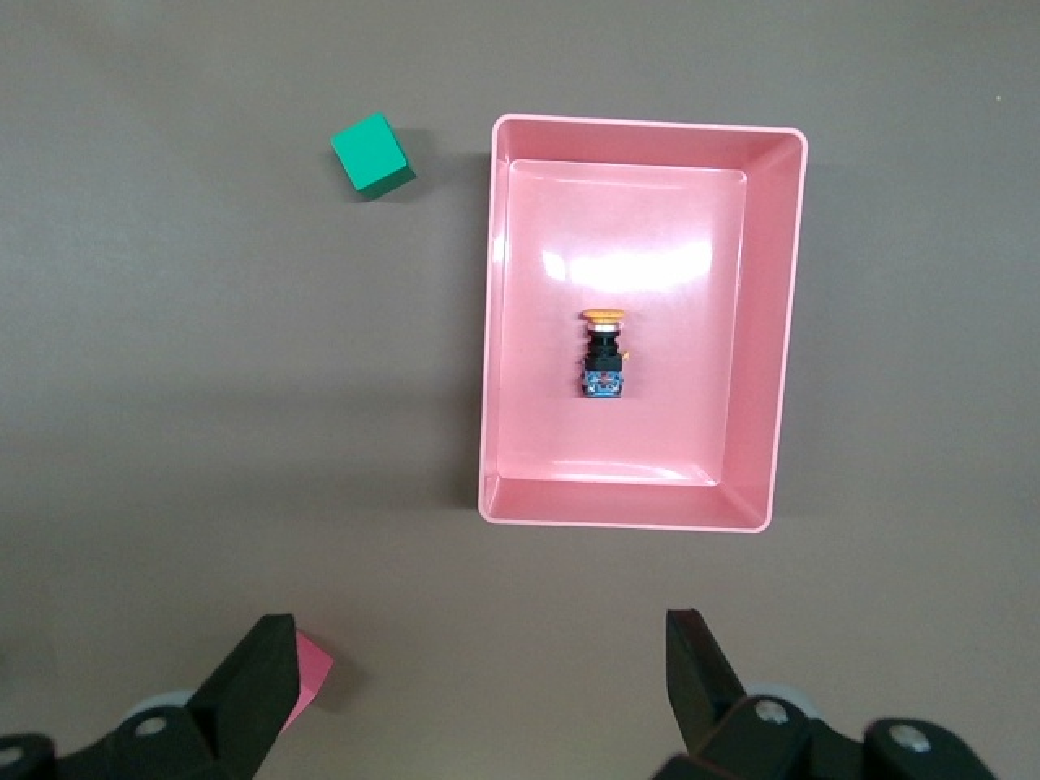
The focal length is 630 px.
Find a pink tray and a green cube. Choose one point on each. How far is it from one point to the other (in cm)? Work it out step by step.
Pink tray: at (667, 223), depth: about 57.5 cm
Green cube: at (369, 153), depth: about 52.1 cm
Gap across the image: about 26.3 cm
Depth gap = 57.5 - 52.1 = 5.4 cm
Distance = sqrt(gap across the image^2 + depth gap^2) = sqrt(26.3^2 + 5.4^2) = 26.8 cm
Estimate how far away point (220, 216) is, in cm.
57.5
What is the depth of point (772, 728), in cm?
10.0
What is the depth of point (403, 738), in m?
0.651
